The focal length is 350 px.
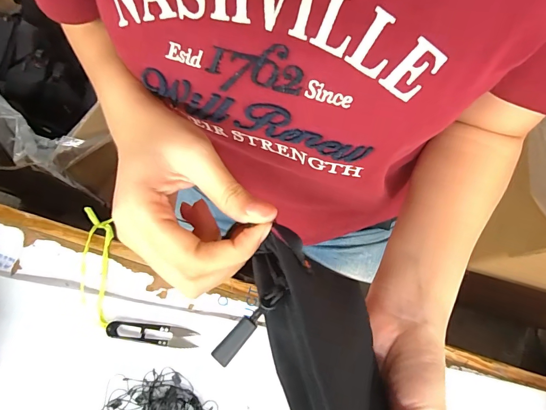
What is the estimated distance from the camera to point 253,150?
0.266 meters

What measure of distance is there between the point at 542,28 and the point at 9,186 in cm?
103.1

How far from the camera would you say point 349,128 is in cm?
20.2

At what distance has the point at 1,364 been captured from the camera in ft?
1.272

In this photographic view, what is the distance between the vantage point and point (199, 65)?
0.669 ft

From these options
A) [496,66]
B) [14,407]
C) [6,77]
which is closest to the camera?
[496,66]

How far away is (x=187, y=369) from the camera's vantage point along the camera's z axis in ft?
1.275

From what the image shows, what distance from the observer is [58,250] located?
43.1 centimetres

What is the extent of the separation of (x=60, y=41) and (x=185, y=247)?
3.485ft

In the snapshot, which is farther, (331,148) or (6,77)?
(6,77)

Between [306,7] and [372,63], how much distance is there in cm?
4.3

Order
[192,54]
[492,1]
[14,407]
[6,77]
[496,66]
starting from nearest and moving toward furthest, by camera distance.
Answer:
[492,1] → [496,66] → [192,54] → [14,407] → [6,77]

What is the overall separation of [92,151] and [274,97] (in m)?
0.636

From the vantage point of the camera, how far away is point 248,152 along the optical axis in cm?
27.2

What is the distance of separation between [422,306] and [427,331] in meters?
0.017

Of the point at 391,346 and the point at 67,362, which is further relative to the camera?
the point at 67,362

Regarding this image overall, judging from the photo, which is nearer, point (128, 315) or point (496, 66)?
point (496, 66)

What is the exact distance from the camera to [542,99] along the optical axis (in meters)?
0.232

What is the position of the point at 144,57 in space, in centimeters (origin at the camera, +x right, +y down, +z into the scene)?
(-7.9, -9.0, 21.4)

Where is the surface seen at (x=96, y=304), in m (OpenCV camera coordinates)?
(-0.204, 0.115, 0.405)

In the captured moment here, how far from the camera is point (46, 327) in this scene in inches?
15.76

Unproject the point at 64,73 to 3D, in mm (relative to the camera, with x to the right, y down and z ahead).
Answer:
(-560, -354, 936)

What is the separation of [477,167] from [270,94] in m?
0.189
